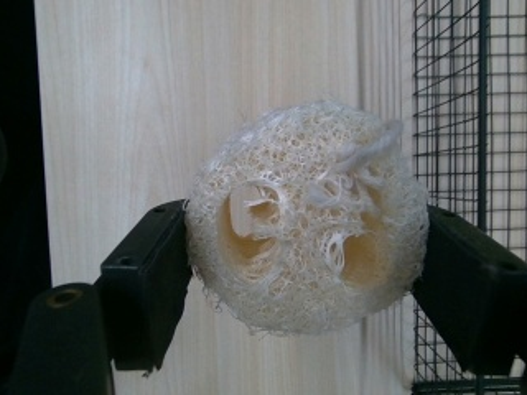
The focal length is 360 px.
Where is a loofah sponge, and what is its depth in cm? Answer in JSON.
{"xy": [308, 218], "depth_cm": 7.3}
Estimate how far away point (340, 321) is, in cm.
7.9
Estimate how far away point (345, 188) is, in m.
0.07
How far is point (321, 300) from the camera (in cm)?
7.7
